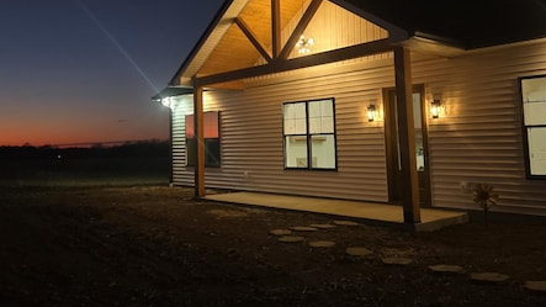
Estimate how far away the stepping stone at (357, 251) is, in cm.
717.6
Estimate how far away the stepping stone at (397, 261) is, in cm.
663.7
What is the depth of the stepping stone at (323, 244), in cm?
773.4
